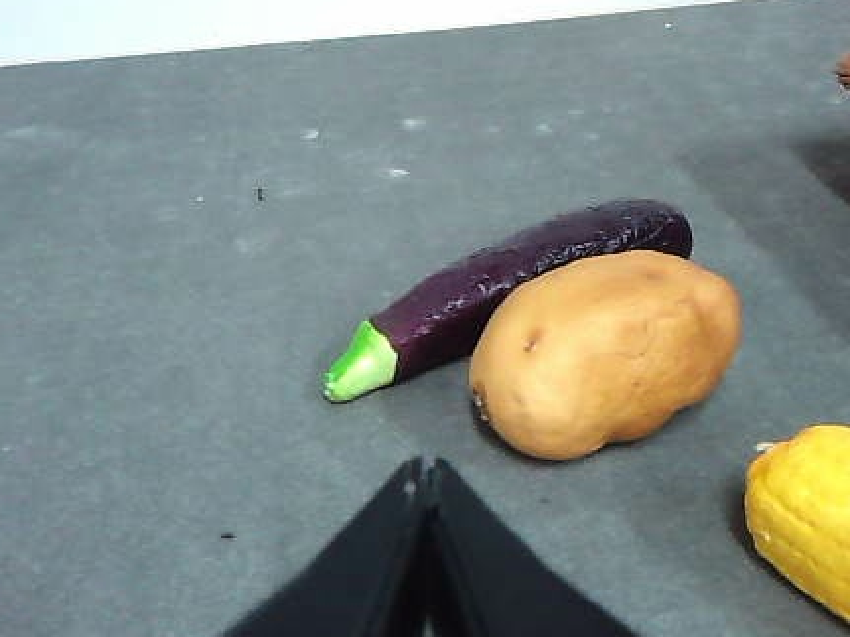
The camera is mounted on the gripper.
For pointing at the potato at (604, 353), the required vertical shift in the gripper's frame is down.
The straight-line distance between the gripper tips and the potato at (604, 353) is 6.0 in.
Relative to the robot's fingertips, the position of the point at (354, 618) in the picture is lower.
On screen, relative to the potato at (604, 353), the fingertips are lower.
